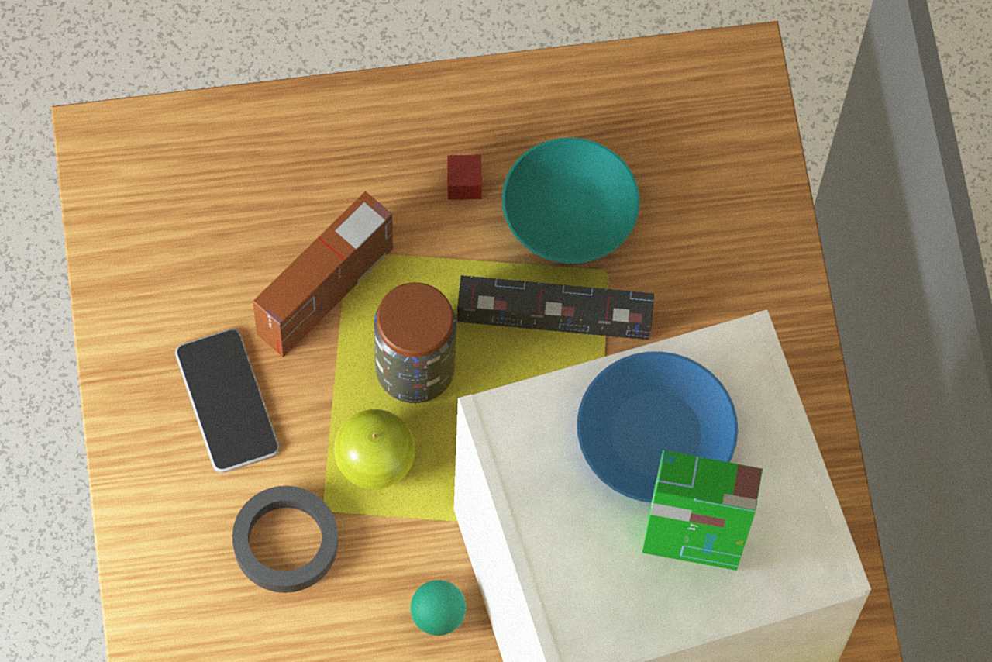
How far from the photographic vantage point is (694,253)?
342.1 cm

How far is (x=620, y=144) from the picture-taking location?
3.466 meters

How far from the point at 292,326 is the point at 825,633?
0.665 metres

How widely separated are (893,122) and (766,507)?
0.697 metres

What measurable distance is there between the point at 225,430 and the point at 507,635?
0.393 m

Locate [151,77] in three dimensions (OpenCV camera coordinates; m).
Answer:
(-0.484, -0.355, 4.491)

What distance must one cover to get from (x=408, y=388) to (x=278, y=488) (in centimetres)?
16.9

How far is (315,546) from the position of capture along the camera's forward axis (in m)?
3.290

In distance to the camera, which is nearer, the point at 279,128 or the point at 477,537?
the point at 477,537

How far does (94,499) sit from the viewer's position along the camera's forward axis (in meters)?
3.303

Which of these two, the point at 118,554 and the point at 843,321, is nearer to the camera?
the point at 118,554

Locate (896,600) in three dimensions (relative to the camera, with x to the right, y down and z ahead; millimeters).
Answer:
(481, 323, 3838)

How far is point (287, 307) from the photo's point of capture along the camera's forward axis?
3.284 metres

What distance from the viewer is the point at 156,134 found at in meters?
3.457

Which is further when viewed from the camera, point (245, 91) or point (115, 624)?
point (245, 91)

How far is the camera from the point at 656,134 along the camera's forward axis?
3.471m

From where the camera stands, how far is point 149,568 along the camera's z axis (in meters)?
3.277

